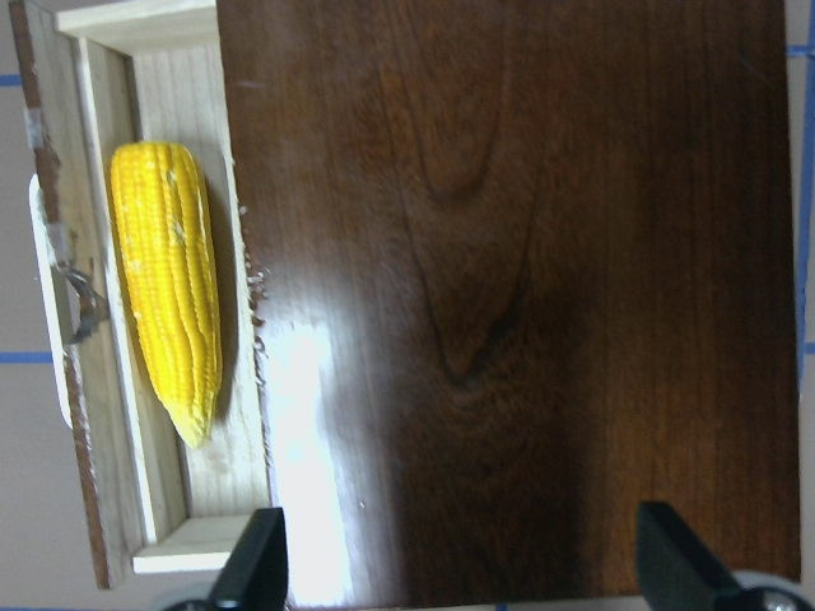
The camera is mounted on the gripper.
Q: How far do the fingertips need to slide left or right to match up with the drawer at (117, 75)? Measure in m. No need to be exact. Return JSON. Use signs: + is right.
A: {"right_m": -0.20}
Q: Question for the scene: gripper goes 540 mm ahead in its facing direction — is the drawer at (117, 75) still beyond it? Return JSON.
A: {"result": false}
